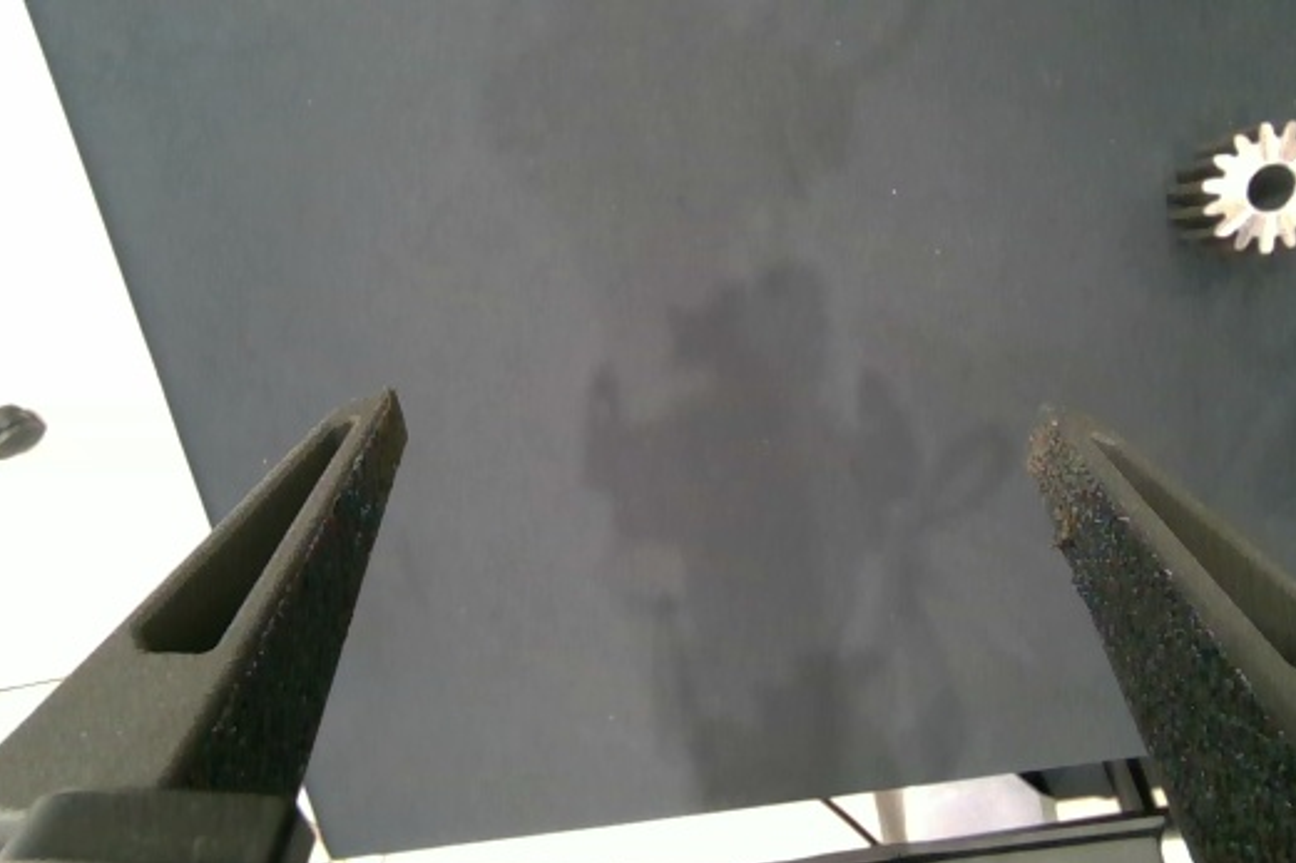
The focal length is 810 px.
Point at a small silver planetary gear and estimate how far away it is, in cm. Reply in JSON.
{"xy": [1249, 197], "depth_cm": 28.0}
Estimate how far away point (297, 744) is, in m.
0.086
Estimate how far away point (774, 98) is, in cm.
30.4
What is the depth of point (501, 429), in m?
0.344
